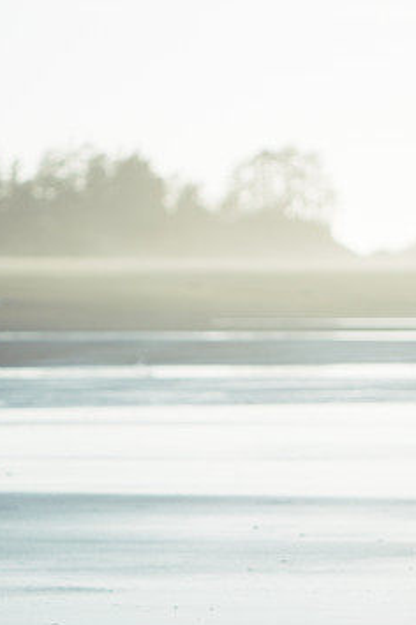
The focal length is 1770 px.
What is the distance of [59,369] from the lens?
3561 cm

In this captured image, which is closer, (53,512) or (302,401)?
(53,512)

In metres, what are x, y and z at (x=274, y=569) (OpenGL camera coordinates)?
(0.48, -1.85, -12.92)

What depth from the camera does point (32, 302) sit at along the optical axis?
263 ft

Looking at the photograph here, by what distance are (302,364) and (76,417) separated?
13227 mm

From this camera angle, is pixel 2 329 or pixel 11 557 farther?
pixel 2 329

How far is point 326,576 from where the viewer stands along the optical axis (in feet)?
41.4

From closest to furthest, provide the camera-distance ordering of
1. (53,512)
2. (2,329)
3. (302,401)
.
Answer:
(53,512), (302,401), (2,329)

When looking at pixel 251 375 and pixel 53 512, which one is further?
pixel 251 375

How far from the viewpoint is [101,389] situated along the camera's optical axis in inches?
1194

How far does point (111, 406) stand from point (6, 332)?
1037 inches

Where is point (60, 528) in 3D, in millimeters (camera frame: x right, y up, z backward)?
(-1216, -1786, -14834)

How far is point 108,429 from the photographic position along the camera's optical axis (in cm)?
2327

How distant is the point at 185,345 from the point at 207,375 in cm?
1185

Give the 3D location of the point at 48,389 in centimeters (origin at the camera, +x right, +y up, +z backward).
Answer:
(-270, -130, -3024)

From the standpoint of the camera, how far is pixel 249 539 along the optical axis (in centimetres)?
1429

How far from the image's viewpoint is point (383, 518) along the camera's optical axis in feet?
50.8

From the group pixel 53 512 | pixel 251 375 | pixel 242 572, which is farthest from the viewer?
pixel 251 375

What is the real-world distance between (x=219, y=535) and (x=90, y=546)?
1128mm

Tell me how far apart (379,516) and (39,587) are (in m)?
4.27

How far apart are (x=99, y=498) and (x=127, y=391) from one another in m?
13.3

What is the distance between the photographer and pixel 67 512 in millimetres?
15765

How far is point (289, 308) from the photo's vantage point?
75611 mm
